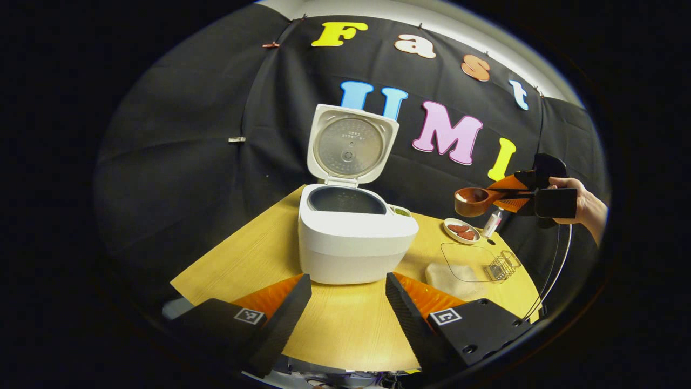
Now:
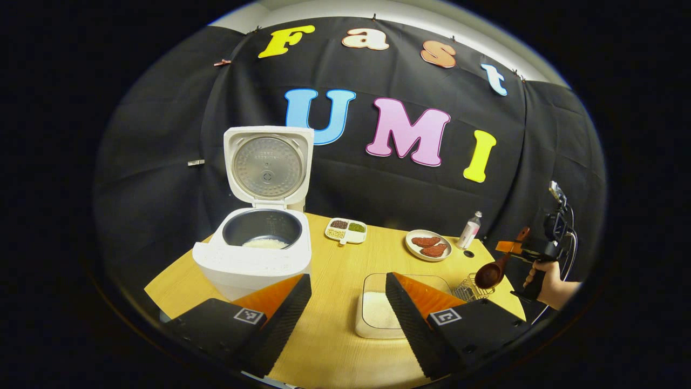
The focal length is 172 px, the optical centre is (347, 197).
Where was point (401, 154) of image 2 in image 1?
[441, 152]
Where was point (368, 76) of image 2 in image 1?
[418, 80]
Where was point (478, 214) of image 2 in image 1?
[501, 207]
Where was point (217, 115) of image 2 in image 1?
[263, 95]
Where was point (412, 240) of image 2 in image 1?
[448, 226]
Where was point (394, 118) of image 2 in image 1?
[439, 120]
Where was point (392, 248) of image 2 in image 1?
[433, 231]
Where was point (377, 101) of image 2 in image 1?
[425, 103]
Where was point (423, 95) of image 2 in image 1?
[462, 103]
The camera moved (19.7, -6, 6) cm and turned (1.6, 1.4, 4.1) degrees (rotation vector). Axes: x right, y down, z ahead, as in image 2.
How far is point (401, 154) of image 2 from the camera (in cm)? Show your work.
In image 1: (441, 152)
Lens distortion: too large to triangulate
Depth ≈ 69.2 cm
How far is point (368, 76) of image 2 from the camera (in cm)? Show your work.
In image 1: (418, 80)
Lens distortion: too large to triangulate
Depth ≈ 57.5 cm
